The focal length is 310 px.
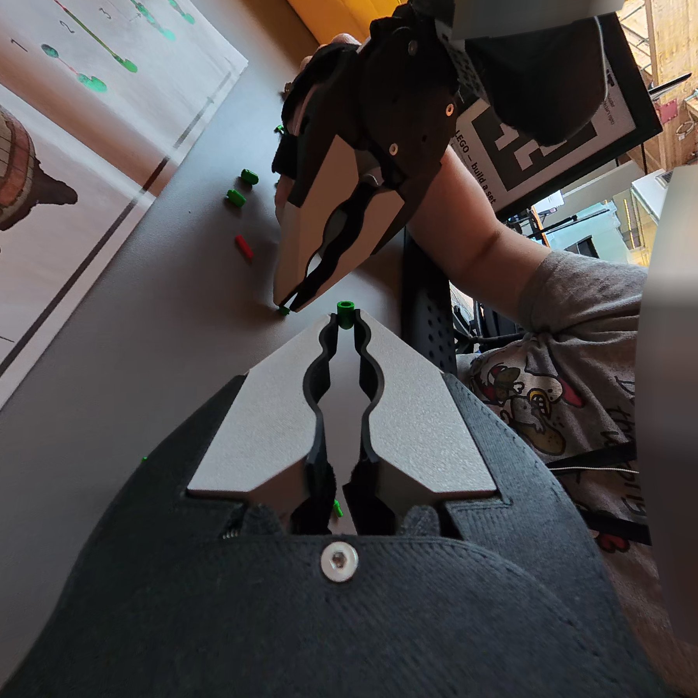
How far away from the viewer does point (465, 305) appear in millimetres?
1851

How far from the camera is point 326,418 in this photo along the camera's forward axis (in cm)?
21.6

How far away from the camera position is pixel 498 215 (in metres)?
0.655

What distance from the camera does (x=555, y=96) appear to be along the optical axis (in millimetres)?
109

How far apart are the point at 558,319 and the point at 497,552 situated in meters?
0.402

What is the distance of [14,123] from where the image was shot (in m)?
0.127

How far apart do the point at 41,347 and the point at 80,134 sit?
0.106 meters

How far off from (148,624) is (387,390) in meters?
0.065

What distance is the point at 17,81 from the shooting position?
132 mm

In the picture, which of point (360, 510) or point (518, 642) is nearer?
point (518, 642)

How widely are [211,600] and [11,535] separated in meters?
0.102

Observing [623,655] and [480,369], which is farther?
[480,369]

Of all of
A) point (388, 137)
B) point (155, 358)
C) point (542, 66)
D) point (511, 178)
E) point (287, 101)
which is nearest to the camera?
point (542, 66)

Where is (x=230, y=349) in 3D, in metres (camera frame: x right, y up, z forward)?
(-0.067, 0.000, 0.176)

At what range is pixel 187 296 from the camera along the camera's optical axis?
16.6 centimetres

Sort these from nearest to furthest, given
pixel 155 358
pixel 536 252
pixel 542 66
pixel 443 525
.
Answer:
pixel 443 525, pixel 542 66, pixel 155 358, pixel 536 252

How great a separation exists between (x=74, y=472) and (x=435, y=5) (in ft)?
0.805

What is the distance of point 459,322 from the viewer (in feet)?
5.801

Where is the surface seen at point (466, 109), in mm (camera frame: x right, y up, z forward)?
(225, 458, 591)

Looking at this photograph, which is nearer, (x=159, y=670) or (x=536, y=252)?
(x=159, y=670)

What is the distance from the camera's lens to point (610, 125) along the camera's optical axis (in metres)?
0.514

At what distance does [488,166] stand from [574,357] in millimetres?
462

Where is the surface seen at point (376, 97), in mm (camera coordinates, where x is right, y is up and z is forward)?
(13, 125, 153)
